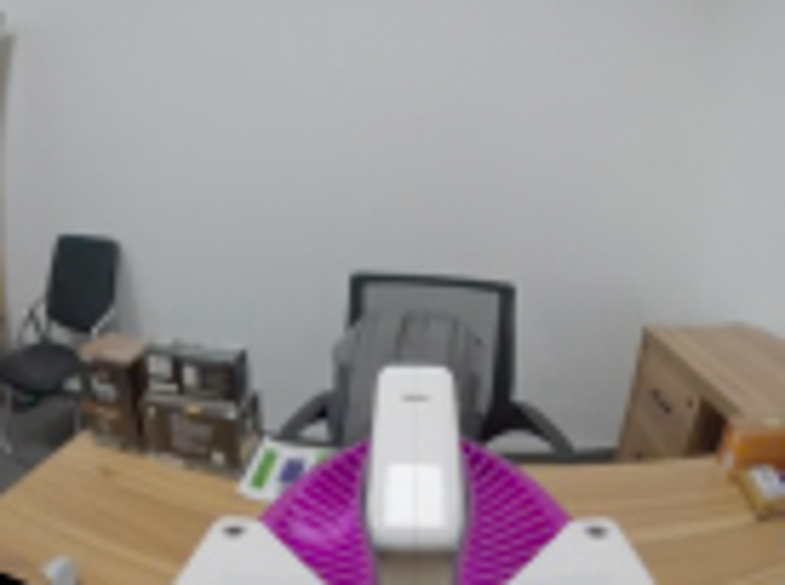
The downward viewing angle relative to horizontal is 15 deg.
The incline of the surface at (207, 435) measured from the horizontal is 85 deg.
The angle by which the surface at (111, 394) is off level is 87 deg.
